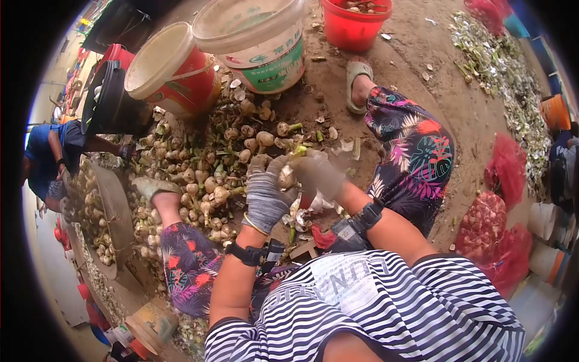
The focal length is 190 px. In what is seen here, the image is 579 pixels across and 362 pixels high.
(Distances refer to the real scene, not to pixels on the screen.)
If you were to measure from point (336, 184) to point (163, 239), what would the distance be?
1.817 feet

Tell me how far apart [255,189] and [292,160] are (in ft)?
0.32

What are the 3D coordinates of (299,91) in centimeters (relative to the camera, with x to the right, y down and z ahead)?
(-2.8, -35.6, 63.2)

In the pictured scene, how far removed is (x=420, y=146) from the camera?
271 millimetres

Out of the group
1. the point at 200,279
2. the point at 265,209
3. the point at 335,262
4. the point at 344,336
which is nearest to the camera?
the point at 344,336

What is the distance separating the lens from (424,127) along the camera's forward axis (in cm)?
27.3

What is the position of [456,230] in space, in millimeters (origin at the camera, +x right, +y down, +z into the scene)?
(717, 212, 655)

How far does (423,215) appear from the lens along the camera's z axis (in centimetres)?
29.4

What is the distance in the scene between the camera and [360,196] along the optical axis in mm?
324

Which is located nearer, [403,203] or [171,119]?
[403,203]

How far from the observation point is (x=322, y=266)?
30.0 centimetres

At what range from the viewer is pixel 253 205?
32.9 centimetres

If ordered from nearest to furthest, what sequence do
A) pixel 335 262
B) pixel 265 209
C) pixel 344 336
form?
pixel 344 336 < pixel 335 262 < pixel 265 209

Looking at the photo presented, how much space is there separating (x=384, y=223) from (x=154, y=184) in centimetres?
76.4

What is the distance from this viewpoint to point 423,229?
1.010ft

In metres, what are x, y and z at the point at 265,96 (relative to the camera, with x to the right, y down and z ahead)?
(-0.158, -0.346, 0.645)

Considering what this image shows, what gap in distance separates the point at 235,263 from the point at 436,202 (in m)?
0.38

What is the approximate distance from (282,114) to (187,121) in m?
0.45

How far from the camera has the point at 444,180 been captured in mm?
264

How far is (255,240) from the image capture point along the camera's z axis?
0.31 m

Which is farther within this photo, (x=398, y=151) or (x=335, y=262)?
(x=398, y=151)

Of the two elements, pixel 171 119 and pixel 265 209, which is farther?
pixel 171 119

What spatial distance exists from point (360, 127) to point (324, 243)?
1.425ft
